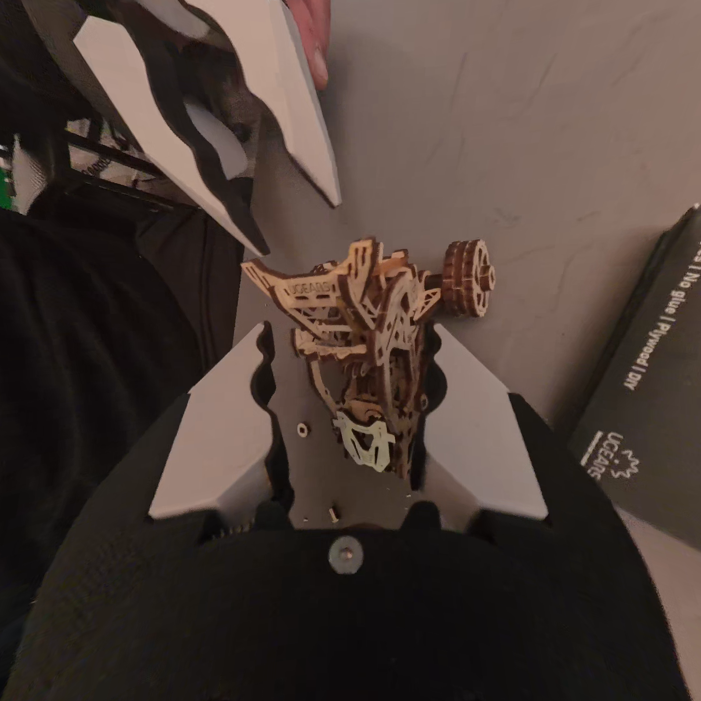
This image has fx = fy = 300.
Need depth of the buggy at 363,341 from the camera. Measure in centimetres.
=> Roughly 10.4 centimetres.
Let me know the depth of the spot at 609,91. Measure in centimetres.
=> It's 11.0 centimetres away.
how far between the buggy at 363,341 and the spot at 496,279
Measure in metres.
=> The distance is about 0.076 metres.
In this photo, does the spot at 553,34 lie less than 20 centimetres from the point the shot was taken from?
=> yes
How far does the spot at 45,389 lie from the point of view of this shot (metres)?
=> Around 0.222 metres.
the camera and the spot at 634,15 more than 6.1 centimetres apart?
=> yes
